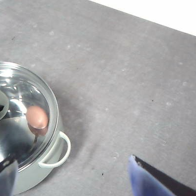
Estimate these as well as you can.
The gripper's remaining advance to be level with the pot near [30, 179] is 22.8 cm.
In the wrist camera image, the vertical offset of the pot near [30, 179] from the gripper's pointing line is 18.5 cm down.
